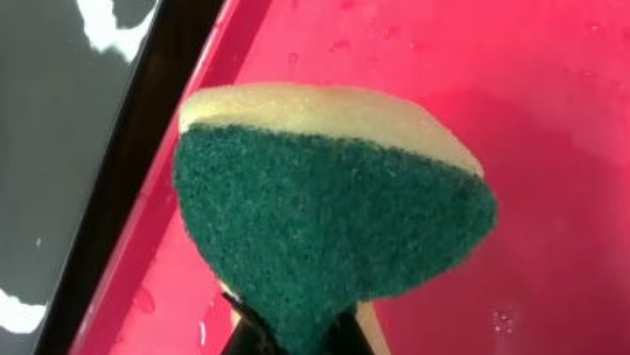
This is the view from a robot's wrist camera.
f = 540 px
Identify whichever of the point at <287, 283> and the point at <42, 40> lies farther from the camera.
The point at <42, 40>, it's more distant.
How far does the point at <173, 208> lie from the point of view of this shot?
It's about 0.207 m away.
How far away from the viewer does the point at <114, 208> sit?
I'd estimate 0.207 m.
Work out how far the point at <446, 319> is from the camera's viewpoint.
Around 0.223 m.
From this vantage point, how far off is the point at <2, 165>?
0.199 m.
